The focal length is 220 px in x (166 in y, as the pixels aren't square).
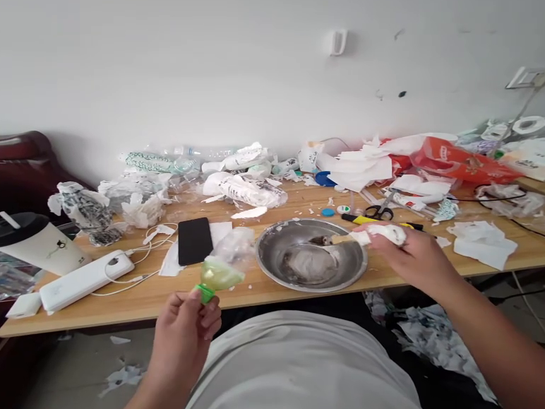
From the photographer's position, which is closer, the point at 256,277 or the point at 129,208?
the point at 256,277

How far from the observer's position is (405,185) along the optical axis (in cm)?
61.7

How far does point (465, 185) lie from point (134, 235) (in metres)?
0.914

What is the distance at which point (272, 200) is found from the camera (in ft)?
1.407

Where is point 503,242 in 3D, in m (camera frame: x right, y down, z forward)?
(0.467, 0.103, 0.489)

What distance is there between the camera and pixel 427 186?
0.610 m

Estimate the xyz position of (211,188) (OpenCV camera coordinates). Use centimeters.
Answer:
(-14.8, -5.0, 53.0)

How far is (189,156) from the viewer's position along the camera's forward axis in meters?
0.682

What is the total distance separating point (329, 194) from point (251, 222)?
0.827ft

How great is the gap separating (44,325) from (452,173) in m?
0.918

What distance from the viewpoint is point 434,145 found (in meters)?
0.614

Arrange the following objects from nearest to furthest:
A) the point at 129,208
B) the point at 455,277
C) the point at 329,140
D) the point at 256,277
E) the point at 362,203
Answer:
the point at 455,277
the point at 256,277
the point at 129,208
the point at 362,203
the point at 329,140

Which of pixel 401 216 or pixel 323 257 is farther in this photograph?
pixel 401 216

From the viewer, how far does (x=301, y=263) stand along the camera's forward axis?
1.505 feet

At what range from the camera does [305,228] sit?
0.489 metres

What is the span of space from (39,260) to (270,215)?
474 millimetres

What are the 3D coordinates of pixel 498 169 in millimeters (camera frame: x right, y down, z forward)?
(590, -122, 621)

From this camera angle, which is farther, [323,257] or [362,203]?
[362,203]

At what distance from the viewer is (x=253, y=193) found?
43.1 centimetres

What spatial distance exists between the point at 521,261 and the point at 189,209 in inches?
28.89

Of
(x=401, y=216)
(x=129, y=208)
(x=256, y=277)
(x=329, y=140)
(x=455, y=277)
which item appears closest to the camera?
(x=455, y=277)

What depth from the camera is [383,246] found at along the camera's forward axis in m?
0.281

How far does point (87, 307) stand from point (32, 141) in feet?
1.891
